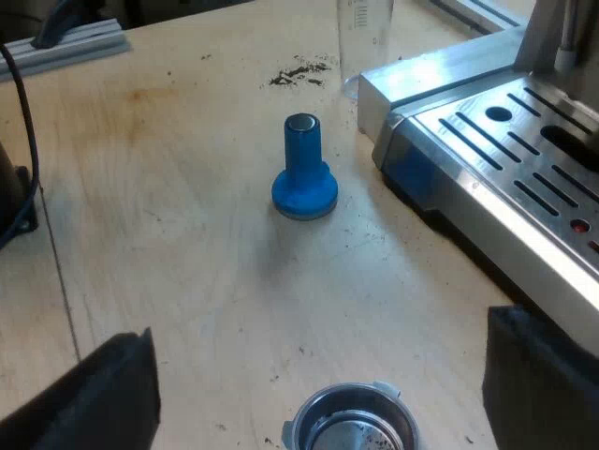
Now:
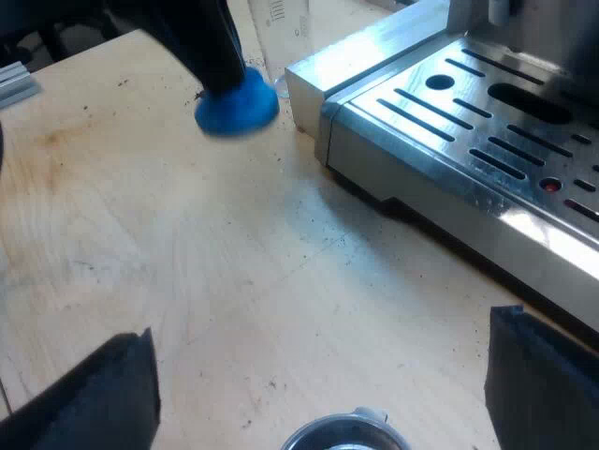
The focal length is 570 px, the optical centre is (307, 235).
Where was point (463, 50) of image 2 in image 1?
[525, 88]
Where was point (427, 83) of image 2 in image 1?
[486, 113]
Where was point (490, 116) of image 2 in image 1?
[538, 154]
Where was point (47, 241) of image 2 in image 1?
[122, 188]
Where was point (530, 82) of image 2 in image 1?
[580, 130]
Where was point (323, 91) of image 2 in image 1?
[390, 101]
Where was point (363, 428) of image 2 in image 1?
[378, 399]
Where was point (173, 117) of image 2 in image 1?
[247, 97]
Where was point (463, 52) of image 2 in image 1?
[525, 90]
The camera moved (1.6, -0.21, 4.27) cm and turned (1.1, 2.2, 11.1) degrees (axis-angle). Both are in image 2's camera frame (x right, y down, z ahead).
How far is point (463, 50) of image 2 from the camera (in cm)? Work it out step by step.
Same point in image 1: (525, 88)
Lens distortion: small
Corrected for the turn = (525, 88) rotated by (-1.1, -2.2, -11.1) degrees = (469, 65)
Shift in y = 65 − 50 = 15 px
Pixels from centre = 65 − 235 = -170 px
Depth = (focal length × move down − pixels from centre × move ahead) ÷ shift = (570 × (-0.21) − (-170) × 4.27) ÷ 15 = (-119.7 − (-725.9)) ÷ 15 = 606.2 ÷ 15 = 40.4 cm
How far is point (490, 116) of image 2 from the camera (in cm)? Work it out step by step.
Same point in image 1: (538, 154)
Lens distortion: small
Corrected for the turn = (538, 154) rotated by (-1.1, -2.2, -11.1) degrees = (494, 126)
Shift in y = 126 − 116 = 10 px
Pixels from centre = 126 − 235 = -109 px
Depth = (focal length × move down − pixels from centre × move ahead) ÷ shift = (570 × (-0.21) − (-109) × 4.27) ÷ 10 = (-119.7 − (-465.43)) ÷ 10 = 345.73 ÷ 10 = 34.6 cm
